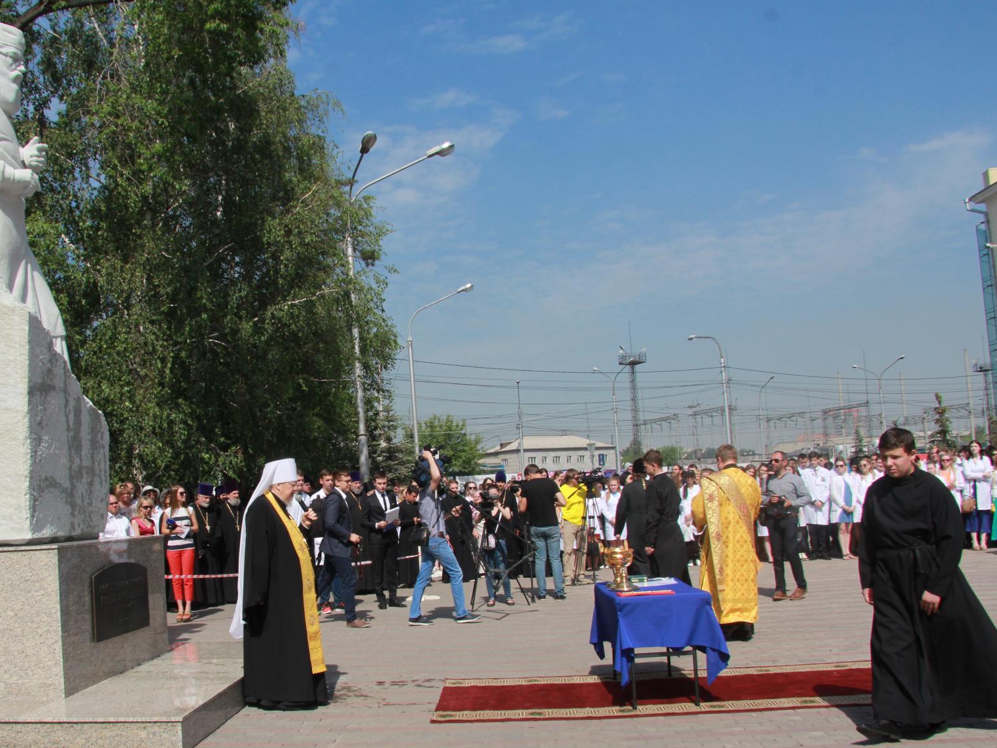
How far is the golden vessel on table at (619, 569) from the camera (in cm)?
768.0
